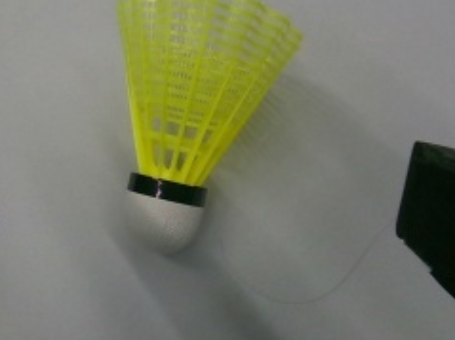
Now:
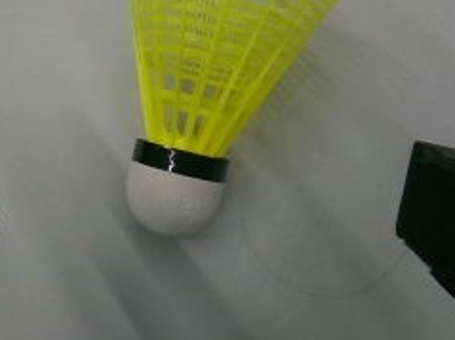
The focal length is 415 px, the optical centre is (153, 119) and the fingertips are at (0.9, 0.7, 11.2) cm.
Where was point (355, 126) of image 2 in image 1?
[315, 158]
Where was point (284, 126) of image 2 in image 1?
[255, 160]
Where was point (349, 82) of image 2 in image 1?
[309, 122]
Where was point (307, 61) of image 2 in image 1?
[273, 105]
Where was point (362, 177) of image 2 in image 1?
[322, 201]
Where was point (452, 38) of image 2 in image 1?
[394, 84]
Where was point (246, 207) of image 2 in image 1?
[224, 229]
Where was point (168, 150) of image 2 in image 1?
[156, 180]
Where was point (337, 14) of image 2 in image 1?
[297, 67]
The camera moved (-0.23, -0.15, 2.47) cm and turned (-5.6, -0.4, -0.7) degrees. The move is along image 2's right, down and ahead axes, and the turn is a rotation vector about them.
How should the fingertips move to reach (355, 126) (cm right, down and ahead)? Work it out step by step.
Match in image 1: (315, 158)
Lens distortion: small
Without the rotation = (315, 158) rotated by (5.6, 0.4, 0.7) degrees = (317, 119)
Parallax in x = 317 - 355 = -38 px
Pixels from centre = 317 - 153 = 164 px
Depth = (focal length · move right - pixels from centre · move ahead) / parallax = (415 · (-0.23) - 164 · 2.47) / (-38) = (-95.45 - 405.08) / (-38) = -500.53 / (-38) = 13.2 cm
Right of the camera = (x - centre x) · depth / focal length = (355 - 153) · 13.2 / 415 = 6.4 cm
Down from the camera = (y - centre y) · depth / focal length = (126 - 119) · 13.2 / 415 = 0.2 cm
From the fingertips = (right, down, depth) - fingertips = (6.4, 0.2, 13.2) - (0.9, 0.7, 11.2) = (5.5, -0.5, 2.0) cm
Would closing now pinch that exact spot? no
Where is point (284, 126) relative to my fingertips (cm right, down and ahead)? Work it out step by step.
Match in image 1: (255, 160)
Lens distortion: small
Without the rotation = (255, 160) rotated by (5.6, 0.4, 0.7) degrees = (257, 121)
Parallax in x = 257 - 284 = -27 px
Pixels from centre = 257 - 153 = 104 px
Depth = (focal length · move right - pixels from centre · move ahead) / parallax = (415 · (-0.23) - 104 · 2.47) / (-27) = (-95.45 - 256.88) / (-27) = -352.33 / (-27) = 13.0 cm
Right of the camera = (x - centre x) · depth / focal length = (284 - 153) · 13.0 / 415 = 4.1 cm
Down from the camera = (y - centre y) · depth / focal length = (126 - 119) · 13.0 / 415 = 0.2 cm
From the fingertips = (right, down, depth) - fingertips = (4.1, 0.2, 13.0) - (0.9, 0.7, 11.2) = (3.2, -0.5, 1.8) cm
Would closing now pinch that exact spot? no
